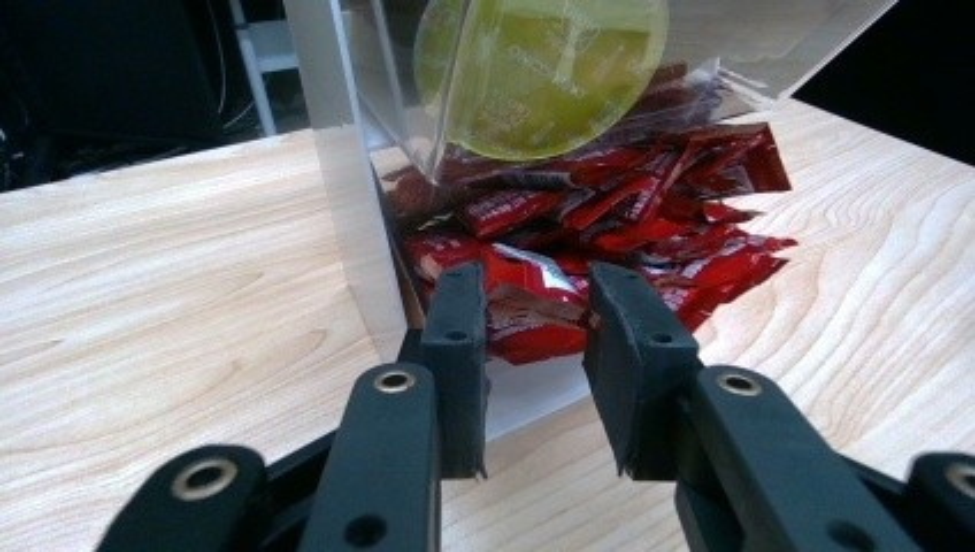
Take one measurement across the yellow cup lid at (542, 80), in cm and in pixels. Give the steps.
Real size: about 5.4 cm
Edges: (417, 80), (649, 80)
Apparent size = 649 - 417 = 232 px
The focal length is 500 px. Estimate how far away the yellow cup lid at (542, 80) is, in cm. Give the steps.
Distance from the camera = focal length * real size / apparent size = 500 * 5.4 / 232 = 11.6 cm
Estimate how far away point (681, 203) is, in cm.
16.7
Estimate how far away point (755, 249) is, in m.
0.168
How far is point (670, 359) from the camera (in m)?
0.075
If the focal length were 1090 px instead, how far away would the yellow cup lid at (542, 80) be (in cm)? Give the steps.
Distance from the camera = focal length * real size / apparent size = 1090 * 5.4 / 232 = 25.4 cm
